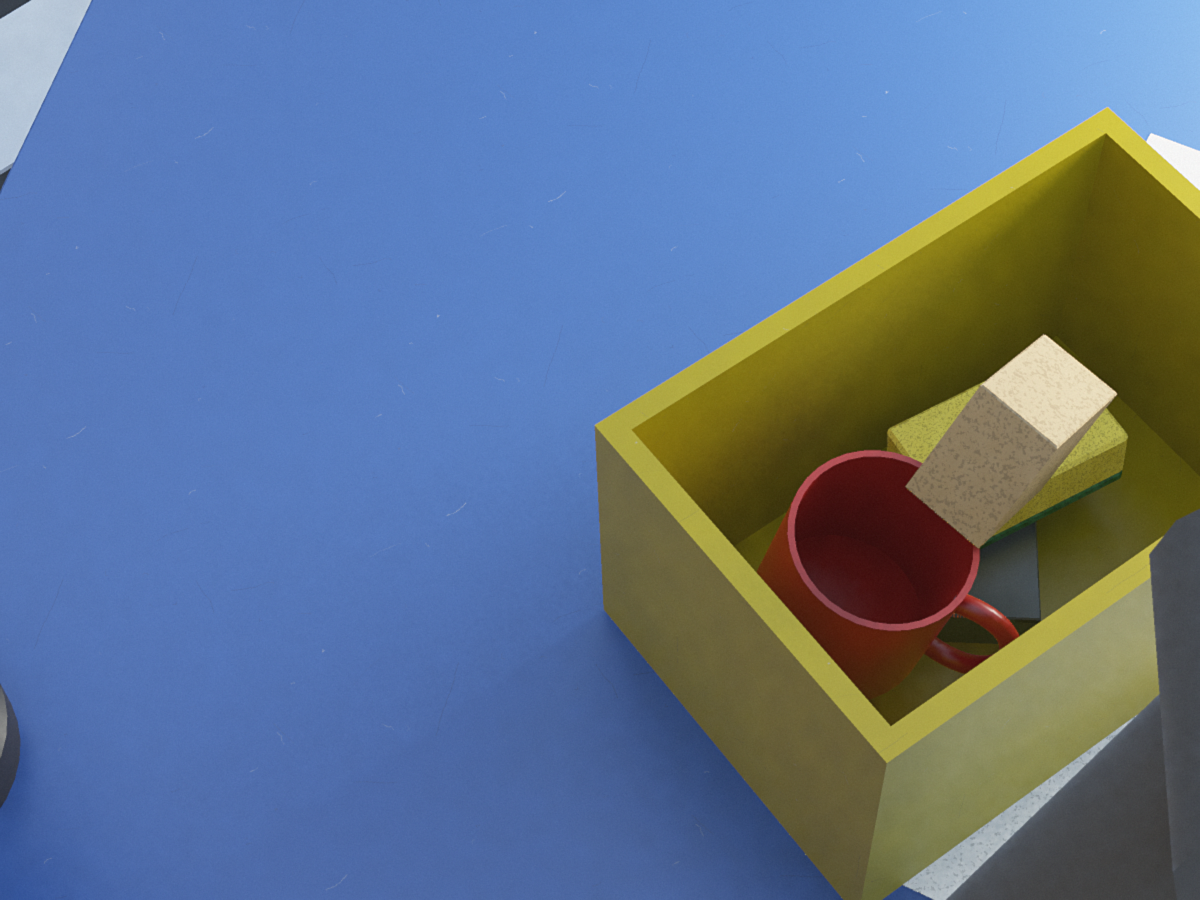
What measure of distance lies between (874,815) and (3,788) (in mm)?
418

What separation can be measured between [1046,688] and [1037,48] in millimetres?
492

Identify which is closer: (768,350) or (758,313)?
(768,350)

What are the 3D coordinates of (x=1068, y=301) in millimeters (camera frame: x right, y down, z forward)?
(243, -77, 1222)

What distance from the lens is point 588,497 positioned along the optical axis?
1.210m

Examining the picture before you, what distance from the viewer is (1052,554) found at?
46.50 inches

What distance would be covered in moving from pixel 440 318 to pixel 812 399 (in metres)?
0.245

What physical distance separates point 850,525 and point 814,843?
15.4 centimetres

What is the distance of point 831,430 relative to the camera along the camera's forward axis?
1.160 metres

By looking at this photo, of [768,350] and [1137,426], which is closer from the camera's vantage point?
[768,350]

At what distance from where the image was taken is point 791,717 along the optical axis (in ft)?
3.325

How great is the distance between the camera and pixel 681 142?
1.332 m

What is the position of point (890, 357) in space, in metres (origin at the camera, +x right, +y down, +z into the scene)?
(0.141, -0.045, 1.141)

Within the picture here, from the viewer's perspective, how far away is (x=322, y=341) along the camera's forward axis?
1265 millimetres

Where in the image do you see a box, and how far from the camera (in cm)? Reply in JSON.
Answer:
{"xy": [1010, 440], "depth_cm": 100.8}

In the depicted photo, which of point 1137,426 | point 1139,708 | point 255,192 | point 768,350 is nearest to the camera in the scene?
point 768,350

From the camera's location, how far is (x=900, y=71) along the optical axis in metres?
1.356

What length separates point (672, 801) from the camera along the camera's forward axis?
1.119 meters
